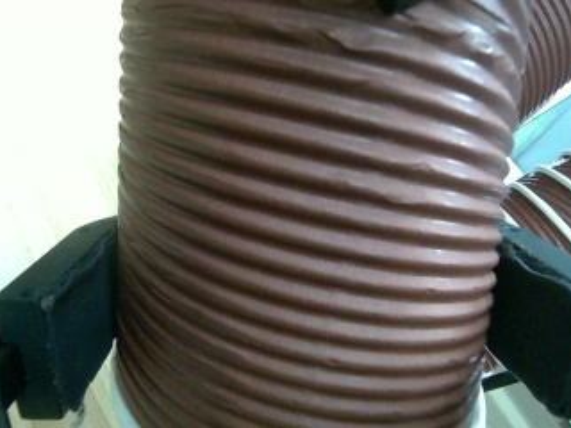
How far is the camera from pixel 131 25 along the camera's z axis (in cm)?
6.1

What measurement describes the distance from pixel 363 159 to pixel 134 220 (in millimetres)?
39

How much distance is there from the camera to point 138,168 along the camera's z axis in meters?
0.06

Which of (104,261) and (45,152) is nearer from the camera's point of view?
(104,261)

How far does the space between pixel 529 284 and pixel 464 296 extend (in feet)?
0.07

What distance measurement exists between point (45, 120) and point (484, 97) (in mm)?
188

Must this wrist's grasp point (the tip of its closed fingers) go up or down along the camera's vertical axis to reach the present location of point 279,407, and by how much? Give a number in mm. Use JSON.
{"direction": "down", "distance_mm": 22}

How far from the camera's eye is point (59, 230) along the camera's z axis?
148 mm

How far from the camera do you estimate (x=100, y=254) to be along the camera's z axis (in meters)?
0.07

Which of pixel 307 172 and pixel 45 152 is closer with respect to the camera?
pixel 307 172

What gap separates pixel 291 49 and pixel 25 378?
0.07 metres

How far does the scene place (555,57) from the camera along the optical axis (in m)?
0.20

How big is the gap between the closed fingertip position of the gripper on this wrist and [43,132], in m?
0.13

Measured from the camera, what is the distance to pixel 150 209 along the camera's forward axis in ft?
0.20

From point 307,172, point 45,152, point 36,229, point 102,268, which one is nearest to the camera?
point 307,172

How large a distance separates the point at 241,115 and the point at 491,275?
52mm

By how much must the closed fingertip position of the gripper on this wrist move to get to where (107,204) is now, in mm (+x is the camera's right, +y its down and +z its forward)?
(-85, -11, 65)

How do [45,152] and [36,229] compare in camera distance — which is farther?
[45,152]

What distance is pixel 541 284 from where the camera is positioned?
7.1 cm

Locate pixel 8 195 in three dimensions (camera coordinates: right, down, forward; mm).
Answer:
(-104, -7, 139)

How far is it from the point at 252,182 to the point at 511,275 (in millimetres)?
57

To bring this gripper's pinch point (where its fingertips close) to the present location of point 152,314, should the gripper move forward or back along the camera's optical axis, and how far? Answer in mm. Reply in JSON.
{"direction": "back", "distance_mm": 49}

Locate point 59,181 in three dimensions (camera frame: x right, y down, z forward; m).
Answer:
(-0.098, -0.014, 0.162)

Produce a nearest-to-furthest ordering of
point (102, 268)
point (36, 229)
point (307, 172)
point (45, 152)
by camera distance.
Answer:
point (307, 172) → point (102, 268) → point (36, 229) → point (45, 152)

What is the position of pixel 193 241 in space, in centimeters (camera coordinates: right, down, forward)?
(-1.3, 0.4, 5.6)

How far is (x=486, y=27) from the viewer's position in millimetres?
53

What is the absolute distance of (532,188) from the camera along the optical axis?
0.21m
